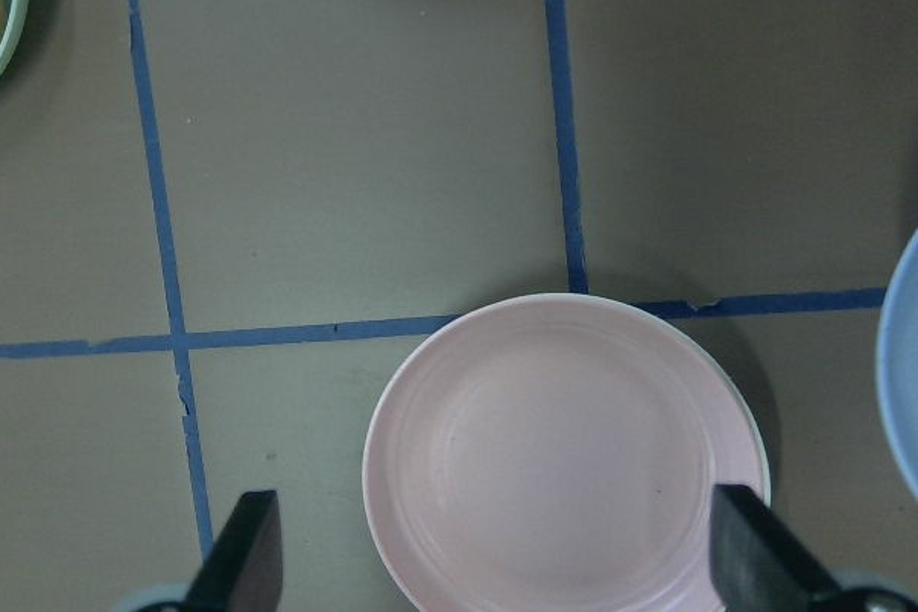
Give me the fingertip distance to the blue plate located at (889, 392). (Unit: metres)
Answer: 0.259
find the forward offset of the pink plate located at (550, 441) from the fingertips along the gripper's pointing direction
(Unit: metres)
Answer: 0.224
Please report the left/right offset of the pink plate located at (550, 441) from the gripper. (Unit: metres) Count right as positive.
Answer: +0.050
